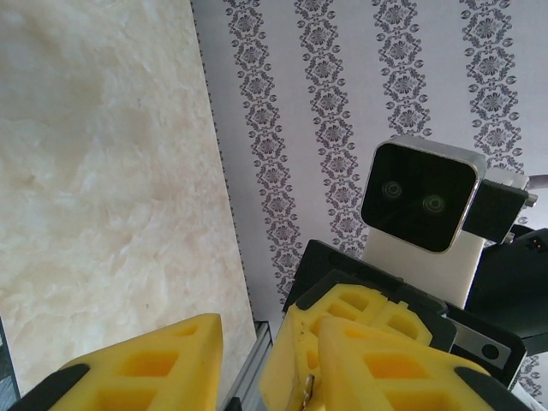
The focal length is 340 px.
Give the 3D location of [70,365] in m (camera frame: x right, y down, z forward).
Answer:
(-0.038, 0.030, 0.064)

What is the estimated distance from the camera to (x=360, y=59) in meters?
0.605

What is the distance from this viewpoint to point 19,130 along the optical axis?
0.842 ft

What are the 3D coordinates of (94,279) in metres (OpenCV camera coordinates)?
(-0.159, 0.065, 0.306)

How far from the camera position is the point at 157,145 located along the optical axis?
43.1cm

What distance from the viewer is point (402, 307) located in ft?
0.432

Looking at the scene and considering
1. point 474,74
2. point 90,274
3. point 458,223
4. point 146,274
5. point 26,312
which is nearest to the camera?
point 458,223

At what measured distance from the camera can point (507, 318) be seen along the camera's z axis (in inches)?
7.49

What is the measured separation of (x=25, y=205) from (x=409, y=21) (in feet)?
2.045

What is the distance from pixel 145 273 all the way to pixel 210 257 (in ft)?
0.526

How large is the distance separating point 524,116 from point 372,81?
0.256m

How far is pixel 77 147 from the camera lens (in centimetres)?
30.8

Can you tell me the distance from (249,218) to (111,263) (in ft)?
1.306

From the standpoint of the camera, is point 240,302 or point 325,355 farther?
point 240,302

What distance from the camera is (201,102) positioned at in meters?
0.575

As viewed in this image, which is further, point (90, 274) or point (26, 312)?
point (90, 274)

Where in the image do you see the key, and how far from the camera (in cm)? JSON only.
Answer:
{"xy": [308, 385], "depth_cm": 9.2}

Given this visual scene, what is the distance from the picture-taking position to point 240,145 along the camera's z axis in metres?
0.690
